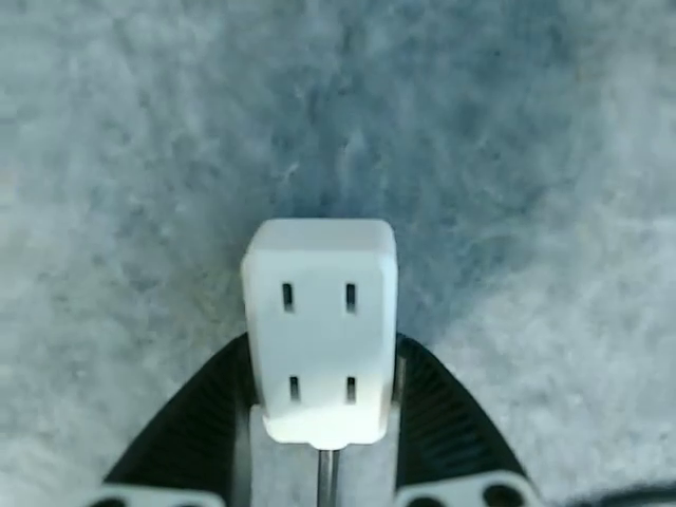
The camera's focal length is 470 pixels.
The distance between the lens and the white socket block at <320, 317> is 9.5 cm.
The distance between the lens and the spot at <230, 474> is 8.2 cm.
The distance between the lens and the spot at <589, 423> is 13.1 cm.
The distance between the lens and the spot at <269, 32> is 9.5 cm.
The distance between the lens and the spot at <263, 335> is 9.8 cm.
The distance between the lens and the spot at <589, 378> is 12.5 cm.
